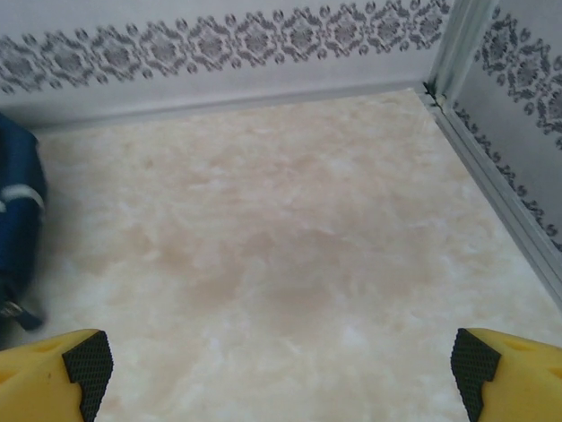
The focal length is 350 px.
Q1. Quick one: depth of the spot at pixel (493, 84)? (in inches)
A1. 18.0 inches or so.

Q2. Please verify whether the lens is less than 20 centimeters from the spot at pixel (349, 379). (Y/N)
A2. N

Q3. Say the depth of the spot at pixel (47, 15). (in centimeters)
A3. The spot at pixel (47, 15) sits about 39.6 centimeters away.

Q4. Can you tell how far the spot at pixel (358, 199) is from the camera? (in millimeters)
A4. 386 millimeters or so.

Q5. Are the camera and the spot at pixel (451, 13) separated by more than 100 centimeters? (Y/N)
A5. N

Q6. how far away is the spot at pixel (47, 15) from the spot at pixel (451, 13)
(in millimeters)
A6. It's about 500 millimeters.

